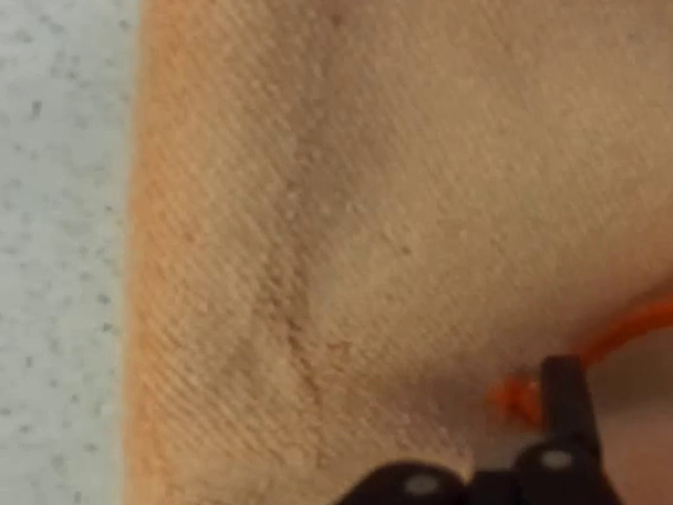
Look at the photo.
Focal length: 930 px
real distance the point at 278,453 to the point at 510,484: 58 mm.
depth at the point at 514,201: 167 mm.
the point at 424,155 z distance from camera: 162 mm.
